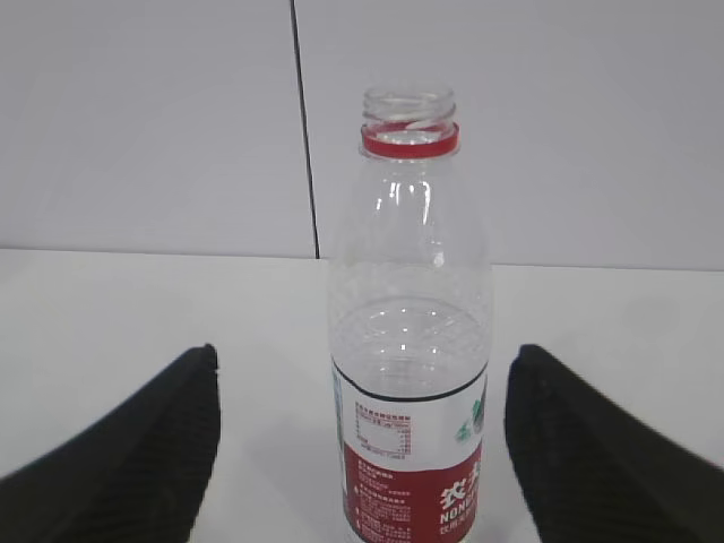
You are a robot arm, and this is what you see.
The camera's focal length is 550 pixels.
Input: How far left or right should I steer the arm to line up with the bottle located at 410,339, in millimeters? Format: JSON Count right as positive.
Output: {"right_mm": 18}
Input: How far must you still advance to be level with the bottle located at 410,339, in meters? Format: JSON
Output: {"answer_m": 0.061}
